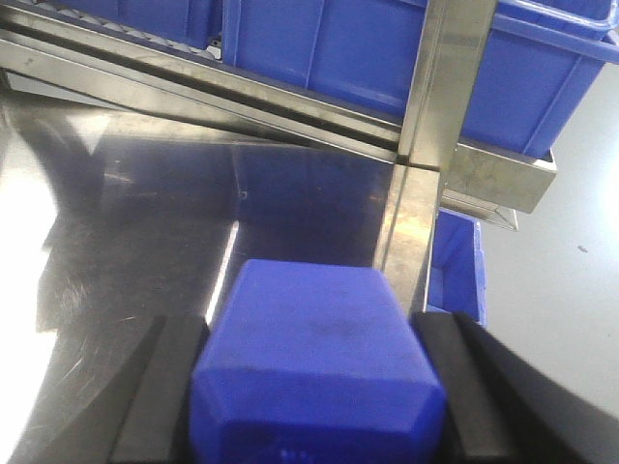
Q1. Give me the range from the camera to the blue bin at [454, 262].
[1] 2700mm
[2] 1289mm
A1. 2

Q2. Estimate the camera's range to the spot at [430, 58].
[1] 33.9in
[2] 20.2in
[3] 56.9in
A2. 2

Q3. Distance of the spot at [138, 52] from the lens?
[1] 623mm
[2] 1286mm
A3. 1

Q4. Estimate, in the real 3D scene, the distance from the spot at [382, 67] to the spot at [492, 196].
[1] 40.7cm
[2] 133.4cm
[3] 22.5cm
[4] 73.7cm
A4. 3

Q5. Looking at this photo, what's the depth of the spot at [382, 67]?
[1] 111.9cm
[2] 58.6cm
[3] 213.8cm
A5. 2

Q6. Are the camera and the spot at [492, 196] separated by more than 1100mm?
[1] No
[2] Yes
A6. 1

